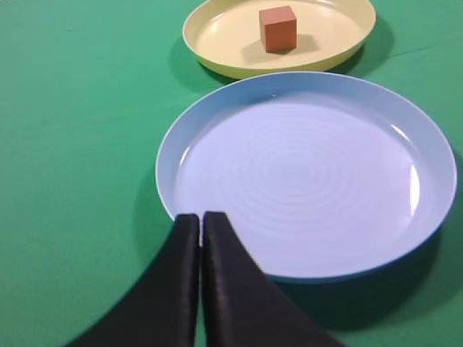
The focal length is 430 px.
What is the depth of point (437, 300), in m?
0.24
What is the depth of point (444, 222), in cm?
26.4
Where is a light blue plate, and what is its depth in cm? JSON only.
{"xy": [406, 224], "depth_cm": 27.0}
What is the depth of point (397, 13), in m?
0.48
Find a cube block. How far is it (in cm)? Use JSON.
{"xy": [277, 28], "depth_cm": 43.8}
